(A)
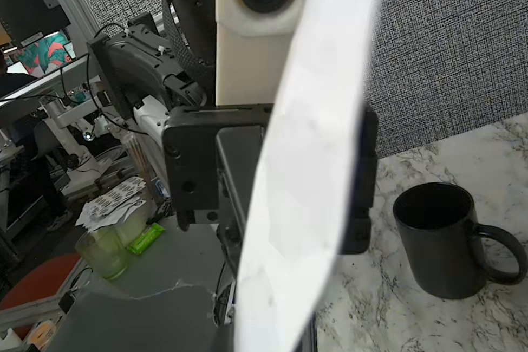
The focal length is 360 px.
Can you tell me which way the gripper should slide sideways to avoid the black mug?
Left.
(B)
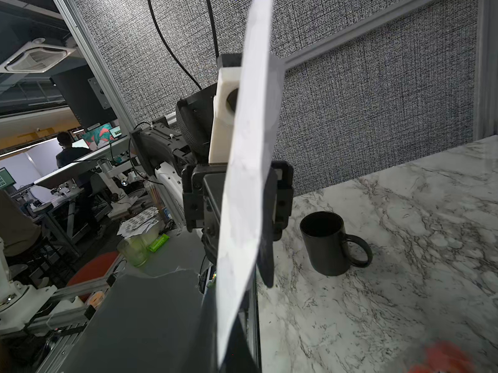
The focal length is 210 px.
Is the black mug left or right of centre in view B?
Right.
